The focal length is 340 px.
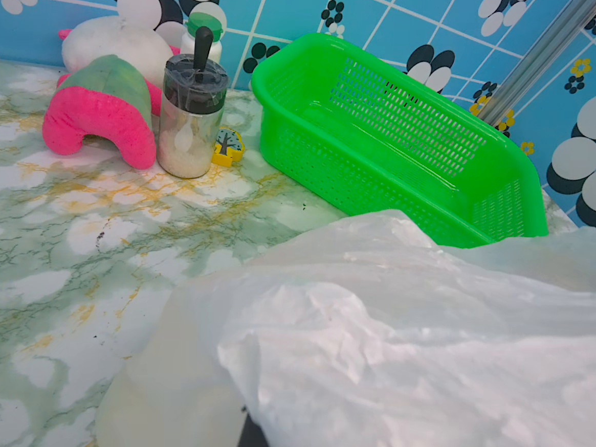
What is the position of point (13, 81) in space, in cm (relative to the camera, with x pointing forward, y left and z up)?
(37.3, 34.1, 15.9)

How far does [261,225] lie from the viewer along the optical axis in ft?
1.30

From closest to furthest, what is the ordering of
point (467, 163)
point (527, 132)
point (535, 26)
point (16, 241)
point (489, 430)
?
point (489, 430)
point (16, 241)
point (467, 163)
point (535, 26)
point (527, 132)

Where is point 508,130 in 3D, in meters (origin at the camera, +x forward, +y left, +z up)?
(0.852, -0.480, 0.203)

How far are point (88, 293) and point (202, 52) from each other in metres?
0.23

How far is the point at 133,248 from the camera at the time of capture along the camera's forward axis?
31.3 centimetres

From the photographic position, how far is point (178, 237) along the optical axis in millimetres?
340

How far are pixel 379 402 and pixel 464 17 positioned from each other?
747 millimetres

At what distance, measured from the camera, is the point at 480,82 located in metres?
0.79

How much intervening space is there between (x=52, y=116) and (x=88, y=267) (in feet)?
0.48

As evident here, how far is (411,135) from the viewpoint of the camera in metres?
0.58

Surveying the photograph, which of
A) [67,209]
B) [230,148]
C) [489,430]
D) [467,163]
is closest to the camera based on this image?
[489,430]

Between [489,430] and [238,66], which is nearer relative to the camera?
[489,430]

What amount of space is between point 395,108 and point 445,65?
0.24m

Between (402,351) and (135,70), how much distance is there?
401 millimetres

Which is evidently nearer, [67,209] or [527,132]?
[67,209]

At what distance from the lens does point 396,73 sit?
549 mm

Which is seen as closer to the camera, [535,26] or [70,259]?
[70,259]

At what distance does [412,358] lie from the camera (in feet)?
0.25

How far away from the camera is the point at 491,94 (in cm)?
83.8

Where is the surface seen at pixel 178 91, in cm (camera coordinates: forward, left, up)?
(31.2, 11.3, 11.7)

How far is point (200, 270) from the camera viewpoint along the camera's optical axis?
32.9cm

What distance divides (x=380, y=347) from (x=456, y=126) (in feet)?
1.80
